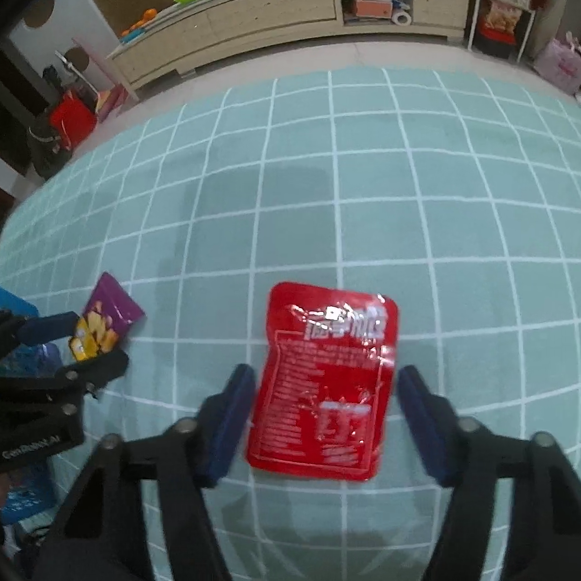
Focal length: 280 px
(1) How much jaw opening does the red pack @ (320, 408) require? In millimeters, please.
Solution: approximately 55 millimeters
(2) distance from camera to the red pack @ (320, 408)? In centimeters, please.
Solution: approximately 11.0 centimeters
